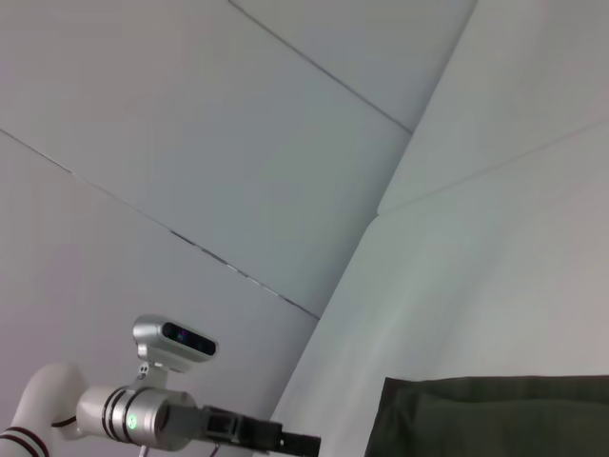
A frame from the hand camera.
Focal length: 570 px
> For this image, is the surface at column 365, row 119 less than 50 cm away from the camera? (Y/N)
N.
> How far away from the viewer does the surface at column 220, row 379 sit? Give it in centimetres. Just the number.
100
> Range to the surface at column 469, row 80? Give it in centimetres. Just the number.
99
